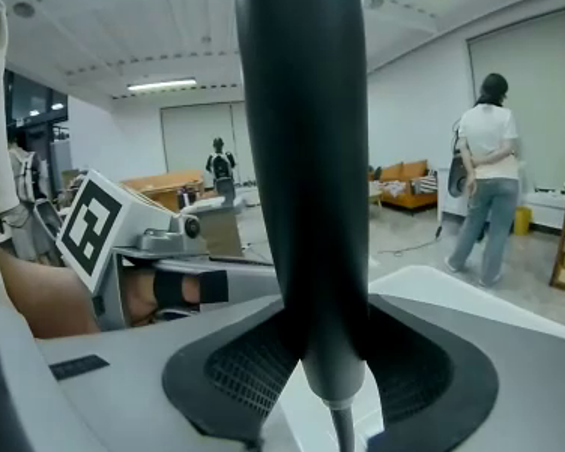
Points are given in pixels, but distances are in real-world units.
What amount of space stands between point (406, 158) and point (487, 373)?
4.068 meters

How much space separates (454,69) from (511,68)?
2.685ft

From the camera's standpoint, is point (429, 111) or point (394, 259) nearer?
point (394, 259)

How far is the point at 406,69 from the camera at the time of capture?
109.41 inches

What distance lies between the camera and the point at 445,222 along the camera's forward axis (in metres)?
2.395

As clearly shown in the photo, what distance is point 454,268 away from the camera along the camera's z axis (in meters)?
1.516

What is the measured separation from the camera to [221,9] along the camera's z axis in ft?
6.105

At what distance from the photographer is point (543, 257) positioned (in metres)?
1.199

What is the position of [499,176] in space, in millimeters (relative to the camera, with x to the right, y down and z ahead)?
(1343, -259, 987)

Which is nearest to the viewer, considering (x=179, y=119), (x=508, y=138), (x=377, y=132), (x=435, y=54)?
(x=508, y=138)

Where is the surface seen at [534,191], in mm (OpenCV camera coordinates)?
(2797, -253, 1567)

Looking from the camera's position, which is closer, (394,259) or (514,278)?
(514,278)

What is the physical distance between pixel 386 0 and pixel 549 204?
2992 millimetres

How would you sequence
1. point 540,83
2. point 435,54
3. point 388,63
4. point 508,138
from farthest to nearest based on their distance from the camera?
point 388,63
point 435,54
point 540,83
point 508,138

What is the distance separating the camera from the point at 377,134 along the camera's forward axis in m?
3.911

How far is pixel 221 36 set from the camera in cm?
247.7

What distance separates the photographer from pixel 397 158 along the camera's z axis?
140.42 inches

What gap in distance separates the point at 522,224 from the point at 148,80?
580.4cm

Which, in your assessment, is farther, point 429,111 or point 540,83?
point 429,111

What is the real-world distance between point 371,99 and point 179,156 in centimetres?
430.3

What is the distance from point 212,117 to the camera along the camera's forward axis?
4662 mm

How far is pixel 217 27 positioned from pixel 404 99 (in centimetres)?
308.5

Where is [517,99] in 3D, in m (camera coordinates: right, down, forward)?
(2.613, -1.350, 1.420)
